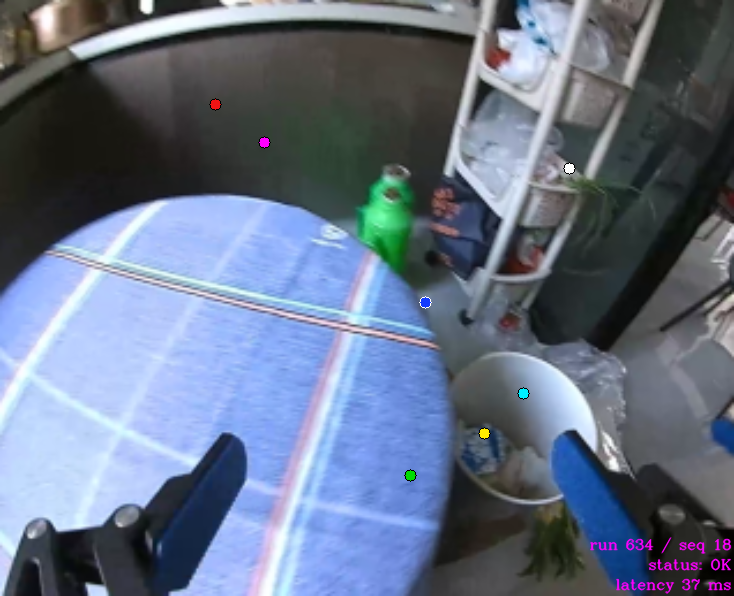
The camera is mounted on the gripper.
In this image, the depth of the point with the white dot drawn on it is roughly 32.3in.
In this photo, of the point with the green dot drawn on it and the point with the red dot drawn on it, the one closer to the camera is the point with the green dot drawn on it.
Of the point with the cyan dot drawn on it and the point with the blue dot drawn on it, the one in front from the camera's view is the point with the cyan dot drawn on it.
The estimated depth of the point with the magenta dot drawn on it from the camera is 40.8in.
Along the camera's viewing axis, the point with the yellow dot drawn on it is 18.9in out.
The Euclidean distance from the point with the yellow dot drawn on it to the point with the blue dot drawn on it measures 26.7in.
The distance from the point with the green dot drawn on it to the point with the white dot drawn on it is 34.5in.
